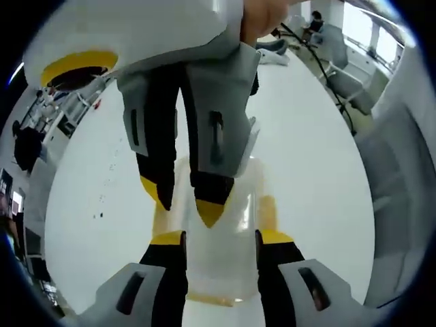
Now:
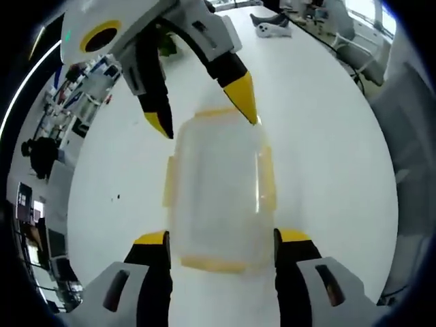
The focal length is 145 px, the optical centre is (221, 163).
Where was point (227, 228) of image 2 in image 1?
[211, 260]
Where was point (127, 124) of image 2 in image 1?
[113, 138]
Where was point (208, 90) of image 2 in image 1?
hidden
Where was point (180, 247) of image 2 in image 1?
hidden
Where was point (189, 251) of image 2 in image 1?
hidden
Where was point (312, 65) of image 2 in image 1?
[304, 100]
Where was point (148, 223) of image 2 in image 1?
[133, 248]
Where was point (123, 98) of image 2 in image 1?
[112, 105]
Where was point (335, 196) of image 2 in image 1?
[313, 233]
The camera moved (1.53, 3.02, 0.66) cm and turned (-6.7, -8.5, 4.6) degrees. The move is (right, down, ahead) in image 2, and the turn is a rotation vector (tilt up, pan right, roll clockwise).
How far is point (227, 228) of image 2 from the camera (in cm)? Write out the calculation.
In image 1: (211, 260)
Lens distortion: too large to triangulate
Estimated depth ≈ 18.6 cm
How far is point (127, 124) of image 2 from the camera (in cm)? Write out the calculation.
In image 1: (113, 138)
Lens distortion: too large to triangulate
Estimated depth ≈ 37.3 cm
